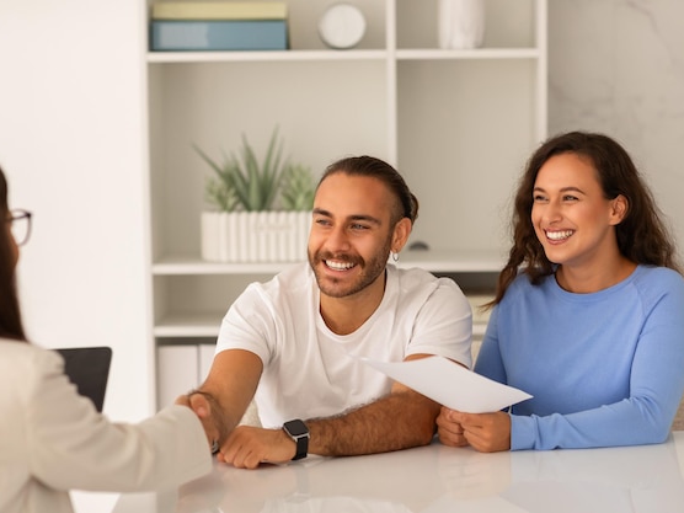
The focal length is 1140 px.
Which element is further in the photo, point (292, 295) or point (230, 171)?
point (230, 171)

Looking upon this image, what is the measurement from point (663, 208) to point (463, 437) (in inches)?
77.3

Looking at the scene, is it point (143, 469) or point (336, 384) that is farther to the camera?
point (336, 384)

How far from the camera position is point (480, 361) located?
2.32 metres

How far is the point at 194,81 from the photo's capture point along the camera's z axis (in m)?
3.65

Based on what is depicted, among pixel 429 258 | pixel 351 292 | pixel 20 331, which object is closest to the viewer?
pixel 20 331

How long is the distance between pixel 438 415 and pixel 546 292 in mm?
418

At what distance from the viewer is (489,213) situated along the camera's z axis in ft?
12.1

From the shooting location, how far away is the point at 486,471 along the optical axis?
181 cm

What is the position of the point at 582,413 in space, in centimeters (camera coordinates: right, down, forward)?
(41, 27, 197)

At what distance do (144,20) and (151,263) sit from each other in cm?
71

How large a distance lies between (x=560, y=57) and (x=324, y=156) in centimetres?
82

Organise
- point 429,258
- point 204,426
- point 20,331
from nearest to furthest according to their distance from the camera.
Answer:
1. point 20,331
2. point 204,426
3. point 429,258

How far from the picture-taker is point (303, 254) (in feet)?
11.2

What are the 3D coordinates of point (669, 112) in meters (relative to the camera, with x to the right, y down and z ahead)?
(1.05, -0.46, 3.67)

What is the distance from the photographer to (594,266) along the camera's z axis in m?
2.25

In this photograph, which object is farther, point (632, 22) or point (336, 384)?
point (632, 22)

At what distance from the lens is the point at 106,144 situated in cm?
369

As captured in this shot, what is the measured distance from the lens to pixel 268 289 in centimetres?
222

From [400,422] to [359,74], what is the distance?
1.91 metres

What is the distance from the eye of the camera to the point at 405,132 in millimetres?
3660

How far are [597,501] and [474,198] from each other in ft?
6.92

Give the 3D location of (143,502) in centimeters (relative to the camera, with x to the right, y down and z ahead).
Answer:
(-29, 36, 167)
